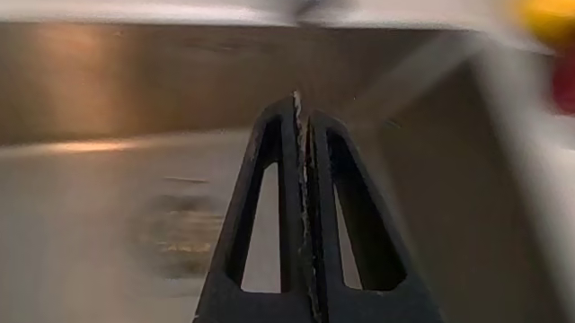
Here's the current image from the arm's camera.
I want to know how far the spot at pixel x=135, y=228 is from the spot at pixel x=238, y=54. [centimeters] 20.0
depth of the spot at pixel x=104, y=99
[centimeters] 49.0
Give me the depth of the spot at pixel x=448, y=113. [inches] 24.8
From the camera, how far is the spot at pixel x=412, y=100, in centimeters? 66.6
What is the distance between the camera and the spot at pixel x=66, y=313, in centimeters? 50.0
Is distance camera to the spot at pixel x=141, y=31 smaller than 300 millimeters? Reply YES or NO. NO
